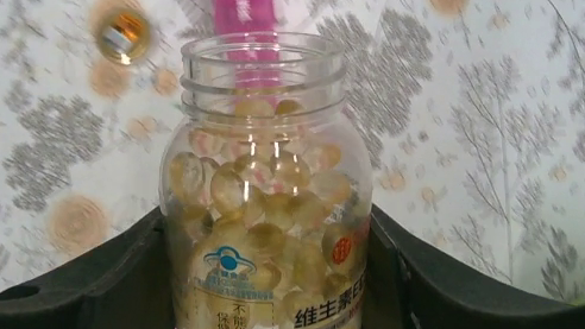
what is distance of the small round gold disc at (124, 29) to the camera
330 mm
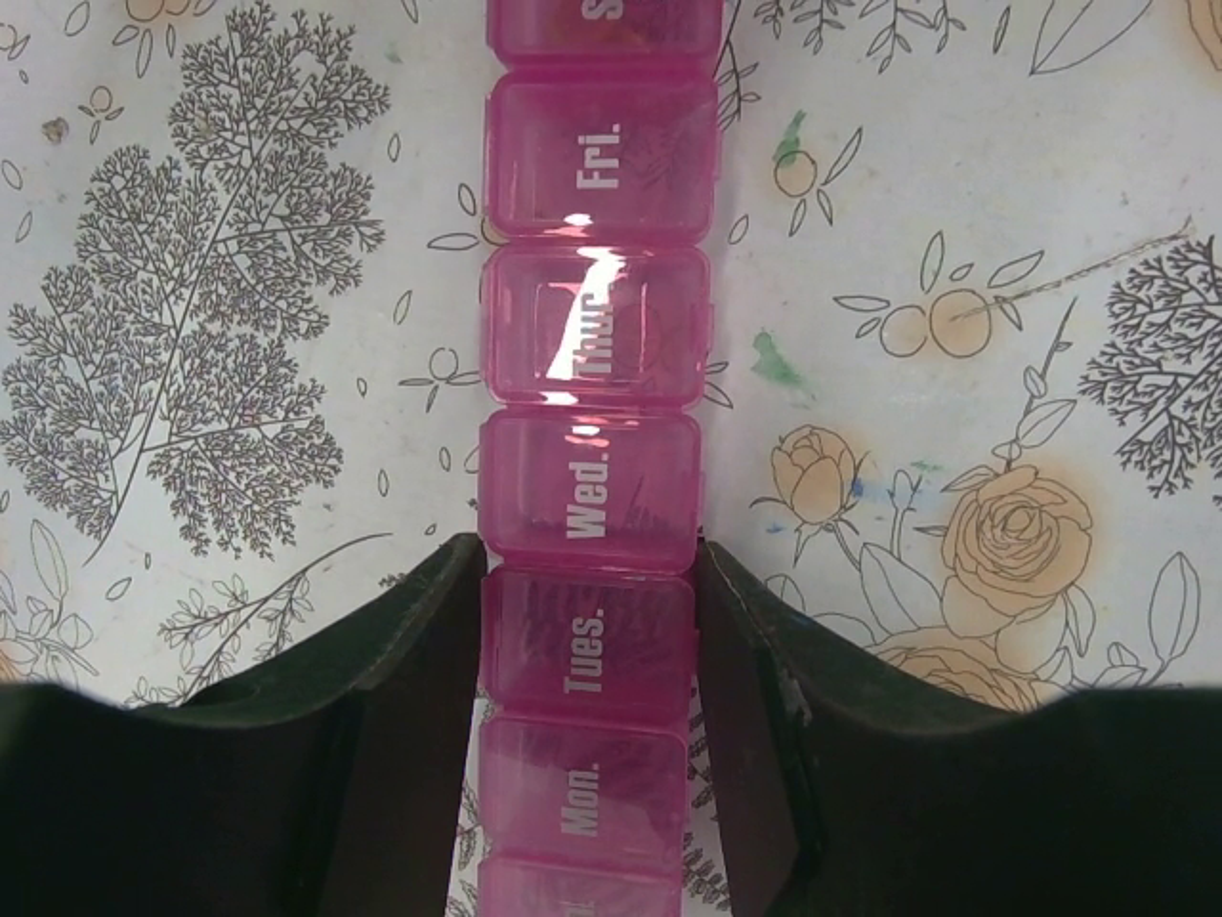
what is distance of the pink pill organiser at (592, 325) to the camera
129 mm
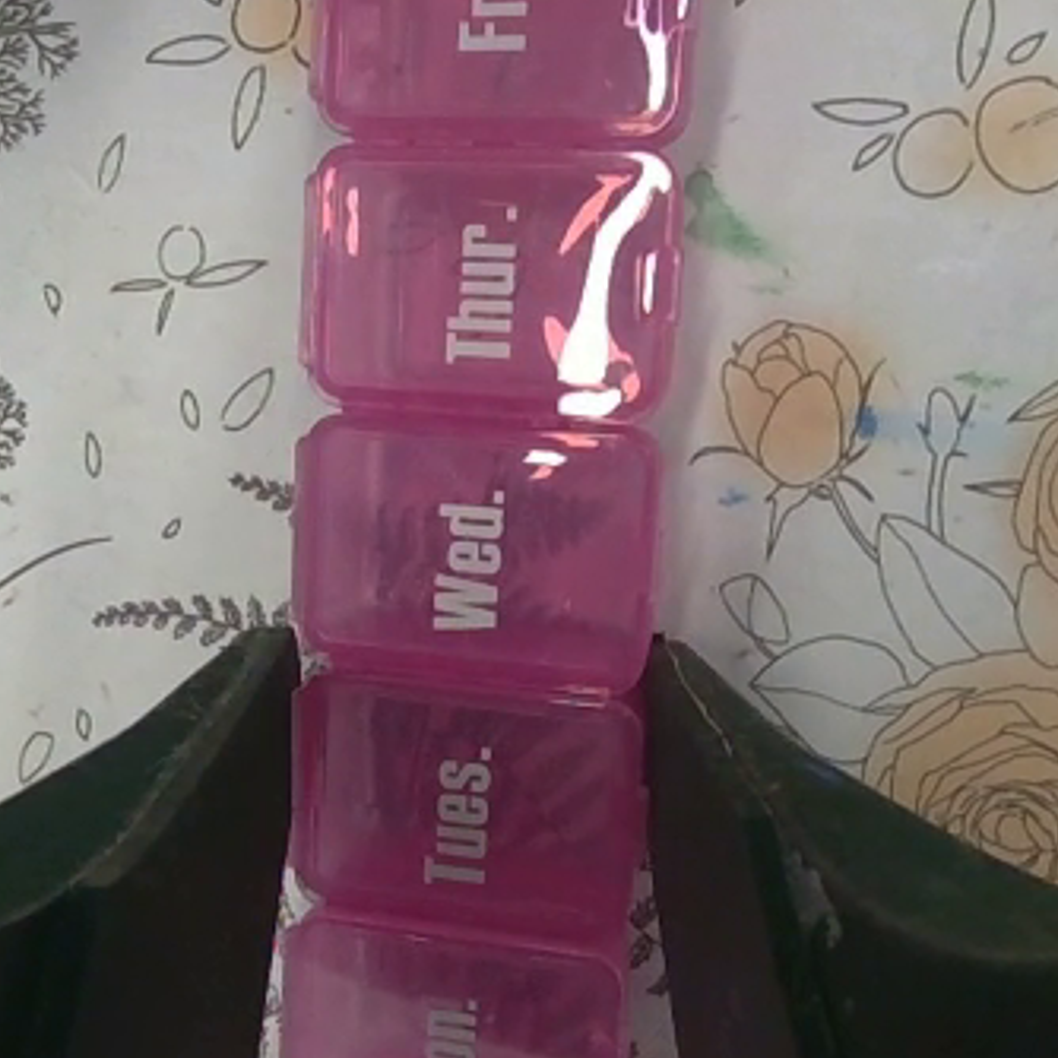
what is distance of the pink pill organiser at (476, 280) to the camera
128 mm
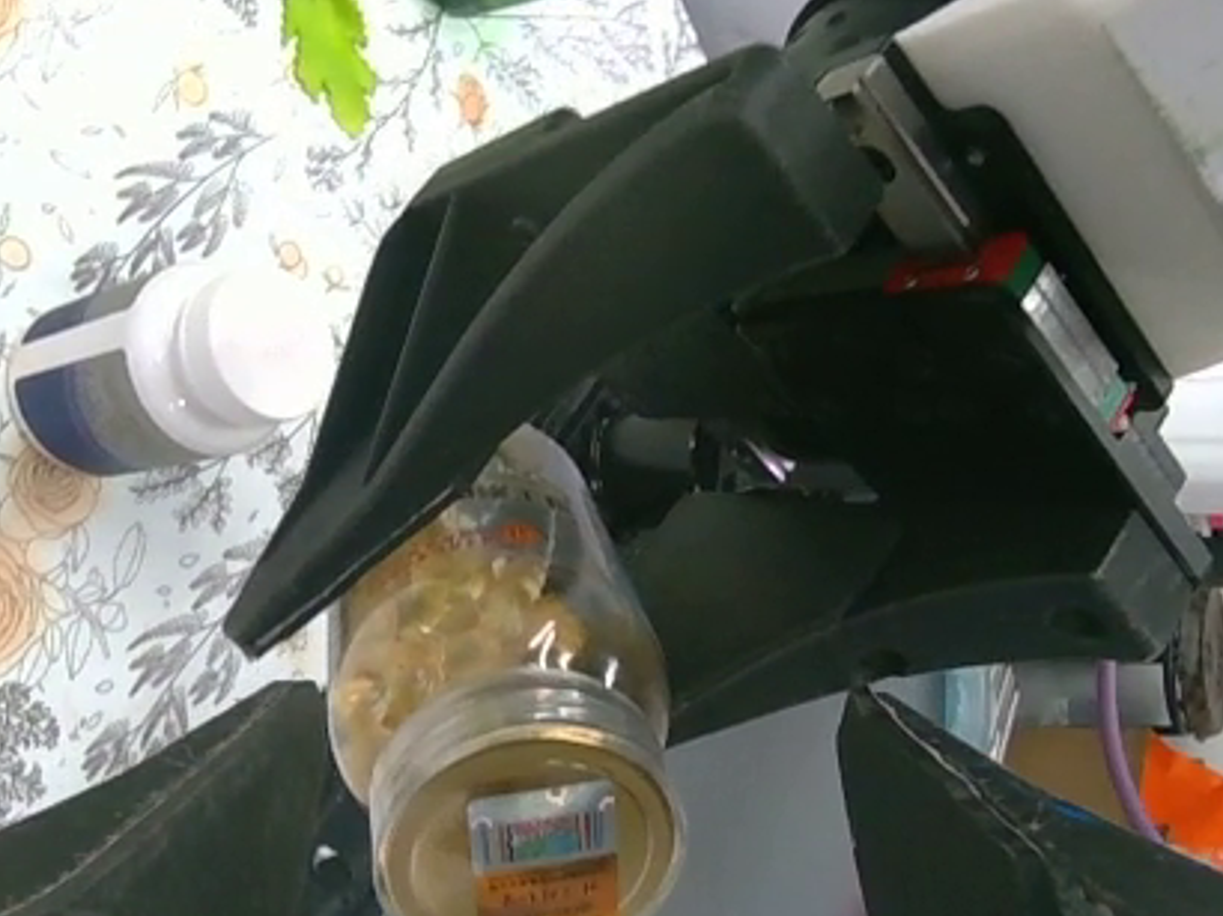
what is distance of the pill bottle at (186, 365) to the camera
280 mm
